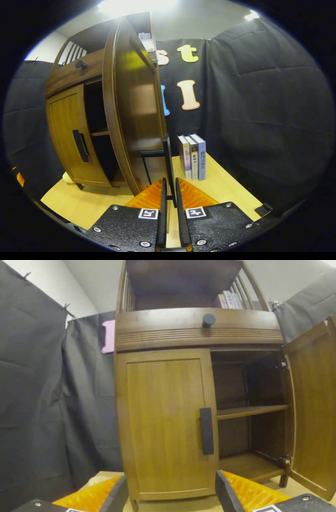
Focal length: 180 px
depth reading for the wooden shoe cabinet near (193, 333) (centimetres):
46.7
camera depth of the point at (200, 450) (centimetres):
44.6
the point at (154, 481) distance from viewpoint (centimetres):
43.3
